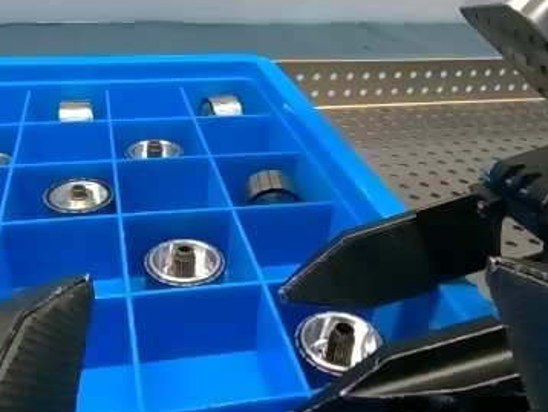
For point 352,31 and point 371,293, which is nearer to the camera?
point 371,293

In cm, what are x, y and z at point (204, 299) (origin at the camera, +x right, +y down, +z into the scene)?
(-2.6, 3.5, 22.5)

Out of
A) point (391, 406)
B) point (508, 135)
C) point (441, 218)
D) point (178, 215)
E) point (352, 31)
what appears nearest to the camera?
point (391, 406)

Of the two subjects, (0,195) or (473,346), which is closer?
(473,346)

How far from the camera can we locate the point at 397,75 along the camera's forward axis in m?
0.53

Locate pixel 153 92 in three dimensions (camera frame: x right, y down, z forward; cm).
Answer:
(-8.0, -7.6, 39.9)

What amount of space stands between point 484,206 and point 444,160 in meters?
0.26

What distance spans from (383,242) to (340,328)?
0.04 metres

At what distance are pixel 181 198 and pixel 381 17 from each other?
0.50m

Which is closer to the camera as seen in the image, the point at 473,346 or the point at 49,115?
the point at 473,346

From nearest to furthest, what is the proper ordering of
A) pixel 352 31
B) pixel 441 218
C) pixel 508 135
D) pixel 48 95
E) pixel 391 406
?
pixel 391 406
pixel 441 218
pixel 48 95
pixel 508 135
pixel 352 31

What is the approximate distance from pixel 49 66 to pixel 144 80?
62 millimetres

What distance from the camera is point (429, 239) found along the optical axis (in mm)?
194

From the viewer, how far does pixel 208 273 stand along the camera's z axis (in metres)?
0.25

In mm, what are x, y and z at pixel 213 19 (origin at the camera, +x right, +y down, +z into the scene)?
(-69, -215, 687)

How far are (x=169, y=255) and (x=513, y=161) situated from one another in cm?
14.6

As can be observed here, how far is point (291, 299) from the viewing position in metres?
0.21

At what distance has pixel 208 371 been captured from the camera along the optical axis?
0.23 m

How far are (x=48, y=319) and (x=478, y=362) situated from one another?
8.8cm

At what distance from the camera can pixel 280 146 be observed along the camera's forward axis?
1.175ft

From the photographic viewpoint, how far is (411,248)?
7.72 inches

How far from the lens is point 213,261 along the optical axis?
0.26m

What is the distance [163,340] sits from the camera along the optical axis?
0.23m
